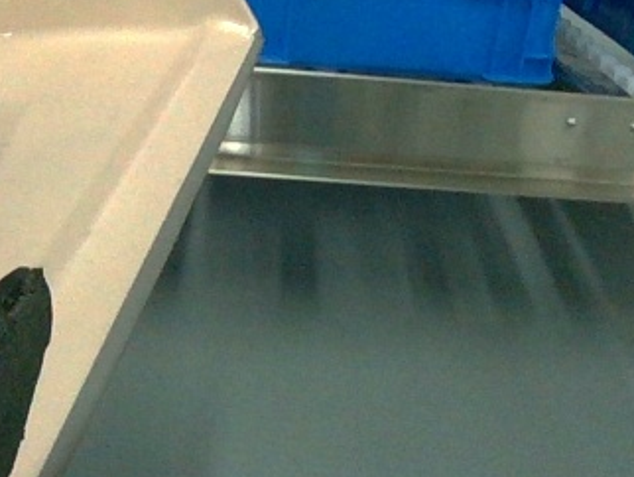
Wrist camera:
In this wrist-cam shot, is the tray near (63, 66) on the left or the right side of the fingers?
Answer: Left
From the tips of the fingers, how far forward along the approach axis is the tray near (63, 66)?
Answer: ~20.8 centimetres
